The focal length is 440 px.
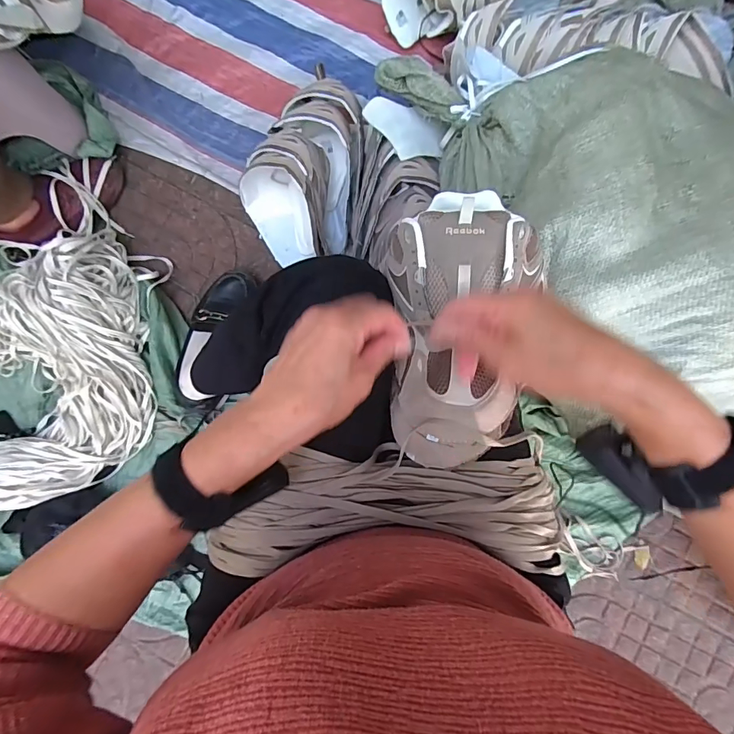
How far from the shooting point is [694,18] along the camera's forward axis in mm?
634

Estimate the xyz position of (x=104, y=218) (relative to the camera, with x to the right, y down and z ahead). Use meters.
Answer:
(-0.470, -0.267, 0.783)

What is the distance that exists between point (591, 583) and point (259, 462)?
2.476 ft

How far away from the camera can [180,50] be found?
81.3 cm

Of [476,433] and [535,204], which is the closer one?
[476,433]

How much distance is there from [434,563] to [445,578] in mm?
16

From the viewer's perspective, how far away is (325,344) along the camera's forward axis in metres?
0.280

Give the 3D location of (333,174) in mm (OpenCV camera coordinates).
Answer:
(-59, -335, 761)

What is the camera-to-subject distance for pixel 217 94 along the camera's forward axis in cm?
80.1

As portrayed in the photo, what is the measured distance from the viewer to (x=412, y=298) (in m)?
0.406

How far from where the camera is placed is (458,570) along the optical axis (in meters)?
0.312

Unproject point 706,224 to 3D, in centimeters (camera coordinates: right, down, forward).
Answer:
(35.8, -15.1, 46.1)

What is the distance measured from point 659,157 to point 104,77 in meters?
0.902

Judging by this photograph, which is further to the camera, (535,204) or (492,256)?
(535,204)

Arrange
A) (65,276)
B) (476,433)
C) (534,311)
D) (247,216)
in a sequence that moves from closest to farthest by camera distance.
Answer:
(534,311) < (476,433) < (65,276) < (247,216)

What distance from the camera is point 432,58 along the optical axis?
80.5cm

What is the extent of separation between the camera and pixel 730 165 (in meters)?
0.468

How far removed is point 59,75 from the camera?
0.750 meters

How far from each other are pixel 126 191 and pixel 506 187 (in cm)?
66.9

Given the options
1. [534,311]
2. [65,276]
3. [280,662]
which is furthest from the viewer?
[65,276]

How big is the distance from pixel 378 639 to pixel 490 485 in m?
0.200

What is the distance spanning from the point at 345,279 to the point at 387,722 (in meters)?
0.332

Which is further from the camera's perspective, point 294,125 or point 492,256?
point 294,125
